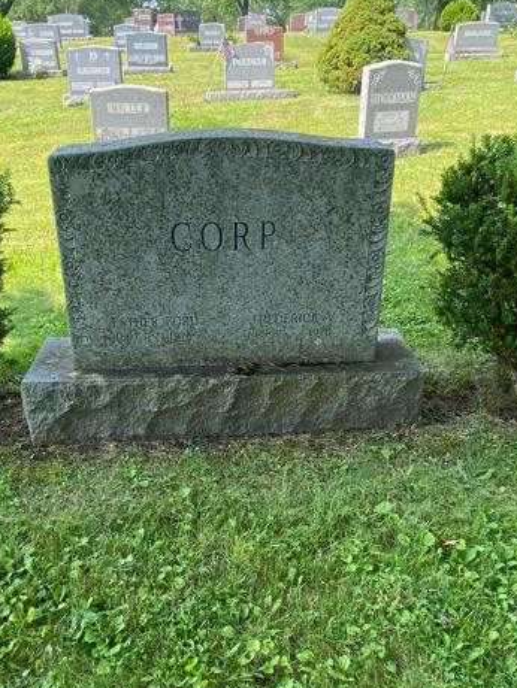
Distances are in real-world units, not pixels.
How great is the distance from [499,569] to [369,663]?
26.9 inches

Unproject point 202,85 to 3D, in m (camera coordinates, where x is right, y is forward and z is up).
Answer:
(-1.40, 16.79, 6.29)

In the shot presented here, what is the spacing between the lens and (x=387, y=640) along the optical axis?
2285mm

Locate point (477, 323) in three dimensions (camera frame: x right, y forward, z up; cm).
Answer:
(106, 334, 9)

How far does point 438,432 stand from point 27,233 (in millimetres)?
4936

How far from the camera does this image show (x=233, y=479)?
3120mm

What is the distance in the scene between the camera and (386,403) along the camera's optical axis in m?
3.49

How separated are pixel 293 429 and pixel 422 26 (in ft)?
127

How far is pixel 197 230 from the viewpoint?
319 centimetres

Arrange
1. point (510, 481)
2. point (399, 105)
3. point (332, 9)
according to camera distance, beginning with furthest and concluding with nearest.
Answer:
1. point (332, 9)
2. point (399, 105)
3. point (510, 481)

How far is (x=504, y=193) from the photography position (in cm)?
305

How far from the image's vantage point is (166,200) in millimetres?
3120

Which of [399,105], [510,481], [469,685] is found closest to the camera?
[469,685]

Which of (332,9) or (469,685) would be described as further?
(332,9)

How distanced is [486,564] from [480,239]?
1.43 m

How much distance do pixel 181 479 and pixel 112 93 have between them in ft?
25.1

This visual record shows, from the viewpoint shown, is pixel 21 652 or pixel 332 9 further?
pixel 332 9

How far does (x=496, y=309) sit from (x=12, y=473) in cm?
244

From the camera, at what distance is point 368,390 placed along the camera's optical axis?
136 inches

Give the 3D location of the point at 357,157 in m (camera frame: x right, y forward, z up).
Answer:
(0.45, 3.16, 0.85)

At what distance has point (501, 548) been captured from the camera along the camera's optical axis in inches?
104

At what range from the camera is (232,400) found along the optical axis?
338 centimetres

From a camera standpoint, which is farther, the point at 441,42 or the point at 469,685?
the point at 441,42
